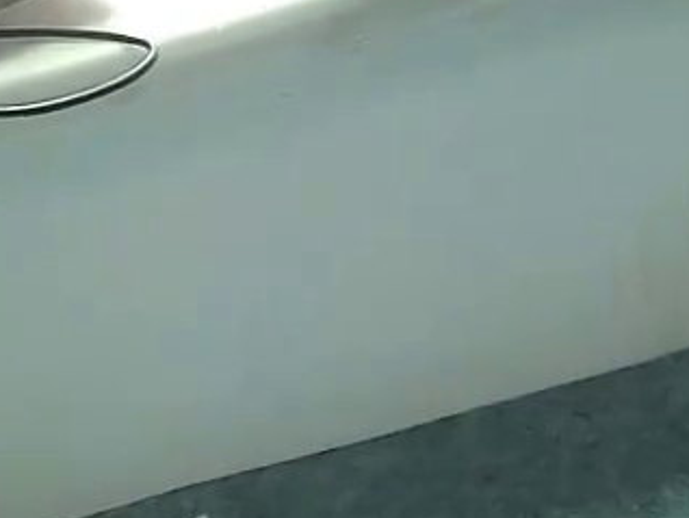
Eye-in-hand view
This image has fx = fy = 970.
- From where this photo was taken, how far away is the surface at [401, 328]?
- Roughly 47.7cm.
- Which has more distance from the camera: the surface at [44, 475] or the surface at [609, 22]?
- Looks like the surface at [44, 475].
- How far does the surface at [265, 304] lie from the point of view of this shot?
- It's about 45.0cm away.
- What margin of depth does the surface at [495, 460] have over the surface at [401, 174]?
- It's 6.8cm farther away.
